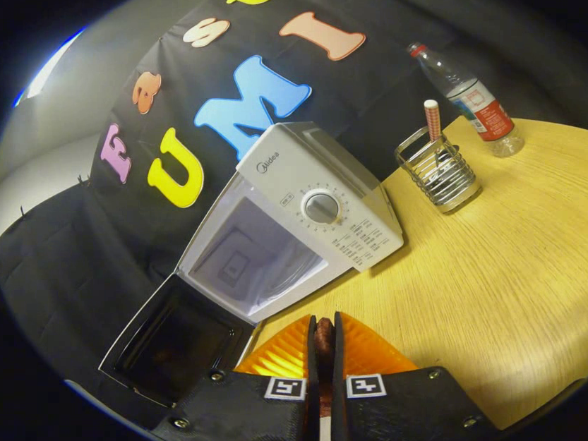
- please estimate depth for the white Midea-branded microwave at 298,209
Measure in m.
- 0.273 m
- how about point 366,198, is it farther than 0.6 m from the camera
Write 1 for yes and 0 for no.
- 0
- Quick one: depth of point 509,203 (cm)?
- 16.2 cm
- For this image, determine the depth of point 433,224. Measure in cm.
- 26.0 cm
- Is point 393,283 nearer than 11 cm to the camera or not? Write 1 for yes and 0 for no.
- 0
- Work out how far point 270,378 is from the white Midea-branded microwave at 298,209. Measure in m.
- 0.223 m
